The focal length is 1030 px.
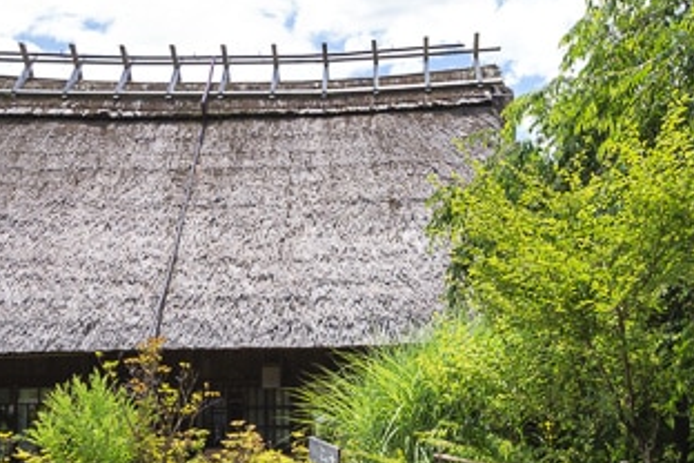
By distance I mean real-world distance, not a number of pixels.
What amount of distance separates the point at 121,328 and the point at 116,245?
197 centimetres

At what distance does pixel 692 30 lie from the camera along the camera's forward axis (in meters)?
6.91

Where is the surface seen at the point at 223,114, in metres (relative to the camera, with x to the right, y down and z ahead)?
(-2.28, -2.16, 19.05)

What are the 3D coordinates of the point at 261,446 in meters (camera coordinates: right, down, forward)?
(-1.06, 2.66, 13.02)

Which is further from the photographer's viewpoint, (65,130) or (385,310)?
(65,130)

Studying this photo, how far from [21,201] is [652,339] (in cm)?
1224

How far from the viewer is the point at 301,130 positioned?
1860cm

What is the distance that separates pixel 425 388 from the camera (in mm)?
8853

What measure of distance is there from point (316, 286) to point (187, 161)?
4.45 m

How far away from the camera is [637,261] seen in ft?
22.7

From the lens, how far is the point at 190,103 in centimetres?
1925

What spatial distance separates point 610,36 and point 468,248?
2664 mm

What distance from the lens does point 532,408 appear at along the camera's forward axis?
801cm

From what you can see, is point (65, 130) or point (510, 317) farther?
point (65, 130)

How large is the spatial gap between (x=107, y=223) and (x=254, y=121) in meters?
3.84

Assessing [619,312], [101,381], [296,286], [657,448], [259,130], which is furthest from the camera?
[259,130]

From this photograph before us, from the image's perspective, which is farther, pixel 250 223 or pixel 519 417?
pixel 250 223

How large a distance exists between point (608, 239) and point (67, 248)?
1067 cm

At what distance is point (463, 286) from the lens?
35.5ft

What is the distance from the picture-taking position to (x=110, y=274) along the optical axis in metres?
15.2

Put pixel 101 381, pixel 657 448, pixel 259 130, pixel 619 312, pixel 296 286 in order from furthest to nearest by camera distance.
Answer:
1. pixel 259 130
2. pixel 296 286
3. pixel 101 381
4. pixel 657 448
5. pixel 619 312

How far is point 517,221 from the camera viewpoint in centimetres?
737

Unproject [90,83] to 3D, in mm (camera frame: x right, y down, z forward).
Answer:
(-4957, -2861, 19893)
